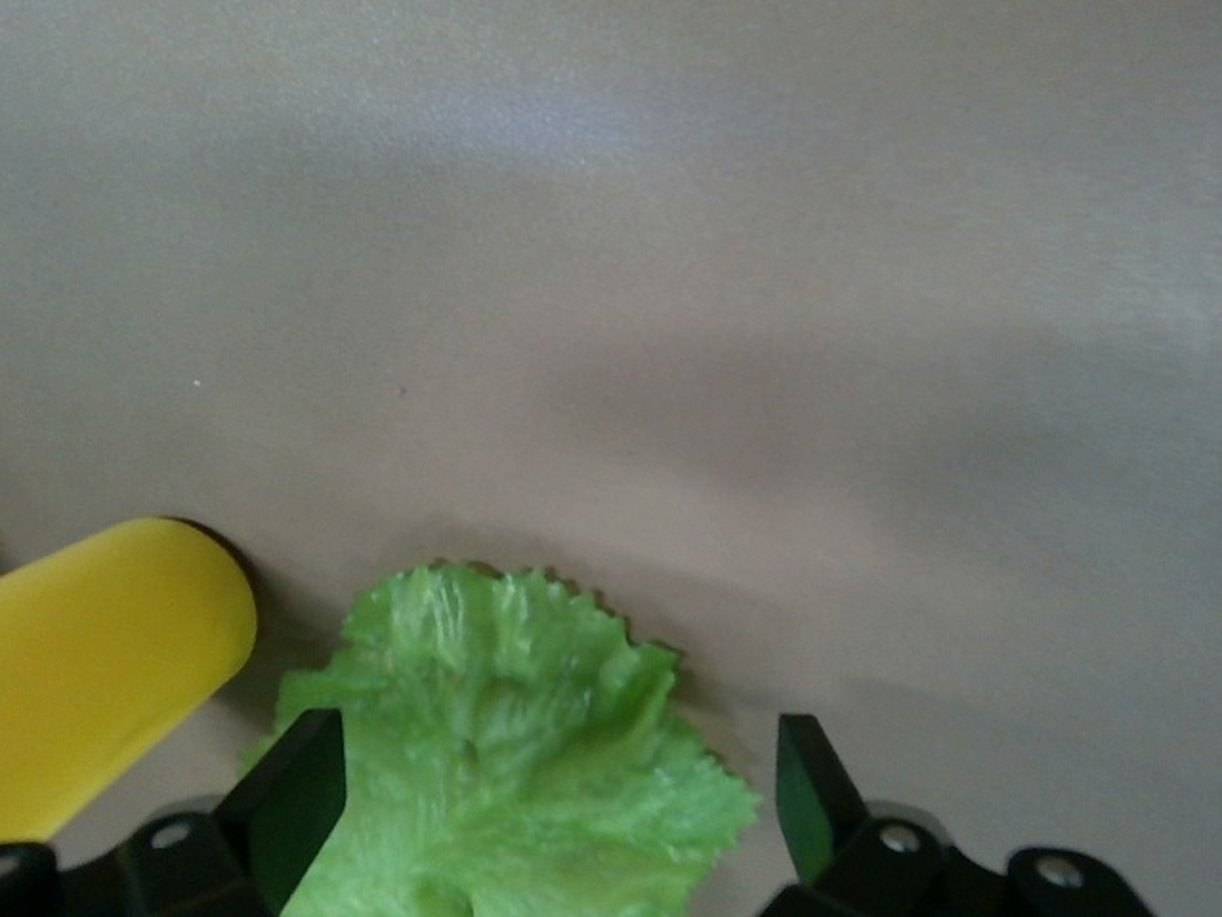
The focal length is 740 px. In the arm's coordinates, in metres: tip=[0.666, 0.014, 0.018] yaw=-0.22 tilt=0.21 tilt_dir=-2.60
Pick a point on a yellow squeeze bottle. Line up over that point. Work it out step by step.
Yellow squeeze bottle: pixel (125, 625)
Spot straight below the gripper: (574, 710)
Offset right in the image ≈ -0.089 m
Offset up in the image ≈ 0.029 m
Image right, in the arm's axes = (cos(yaw), sin(yaw)) = (cos(-0.22), sin(-0.22)) = (0.976, -0.218)
Image up, in the arm's axes = (-sin(yaw), cos(yaw)) = (0.218, 0.976)
Move = offset right * image right + offset up * image up = -0.089 * (0.976, -0.218) + 0.029 * (0.218, 0.976) = (-0.081, 0.048) m
Goal = tip + move = (0.666, 0.014) + (-0.081, 0.048) = (0.585, 0.062) m
Distance to move = sqrt((-0.081)^2 + 0.048^2) = 0.094 m
Lined up already (within 0.02 m)? 0.094 >= 0.02, so no
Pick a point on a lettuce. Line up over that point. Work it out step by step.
Lettuce: pixel (527, 782)
Spot straight below the gripper: (574, 710)
Offset right in the image ≈ -0.012 m
Offset up in the image ≈ -0.019 m
Image right, in the arm's axes = (cos(yaw), sin(yaw)) = (cos(-0.22), sin(-0.22)) = (0.976, -0.218)
Image up, in the arm's axes = (-sin(yaw), cos(yaw)) = (0.218, 0.976)
Move = offset right * image right + offset up * image up = -0.012 * (0.976, -0.218) + (-0.019) * (0.218, 0.976) = (-0.016, -0.016) m
Goal = tip + move = (0.666, 0.014) + (-0.016, -0.016) = (0.650, -0.002) m
Distance to move = sqrt((-0.016)^2 + (-0.016)^2) = 0.023 m
Lined up already (within 0.02 m)? 0.023 >= 0.02, so no
